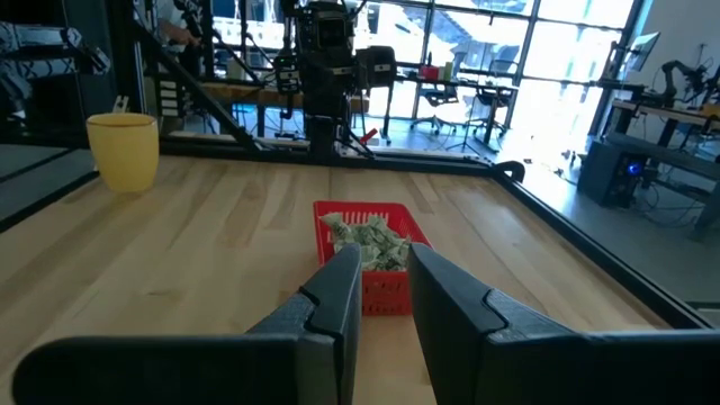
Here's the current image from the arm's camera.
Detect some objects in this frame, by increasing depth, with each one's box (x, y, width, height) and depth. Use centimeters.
1. red plastic basket: [314, 201, 117, 114]; 32.5 cm
2. green crumpled cloth: [321, 213, 90, 58]; 36.5 cm
3. desk: [0, 156, 667, 249]; 42.4 cm
4. yellow cup: [87, 114, 72, 78]; 49.4 cm
5. desk: [608, 100, 112, 140]; 257.6 cm
6. black computer tower: [578, 141, 70, 67]; 299.5 cm
7. computer monitor: [626, 33, 34, 39]; 334.6 cm
8. office chair: [410, 52, 57, 83]; 405.2 cm
9. desk: [396, 75, 123, 75]; 424.5 cm
10. office chair: [464, 46, 56, 90]; 433.7 cm

